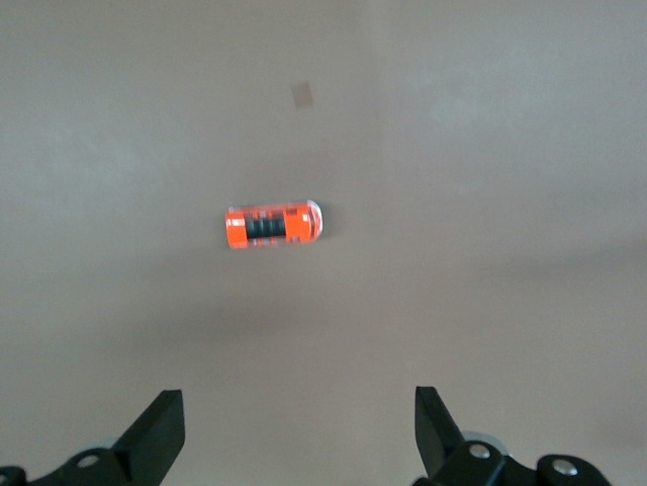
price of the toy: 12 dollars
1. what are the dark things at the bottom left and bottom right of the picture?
they're the two black fingers of the gripper.
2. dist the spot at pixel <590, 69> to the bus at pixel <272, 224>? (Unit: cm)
about 44 cm
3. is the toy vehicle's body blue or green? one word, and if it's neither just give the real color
orange
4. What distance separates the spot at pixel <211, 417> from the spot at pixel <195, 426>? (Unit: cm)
about 3 cm
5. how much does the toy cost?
the toy costs 12 dollars.
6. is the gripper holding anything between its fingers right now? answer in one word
no
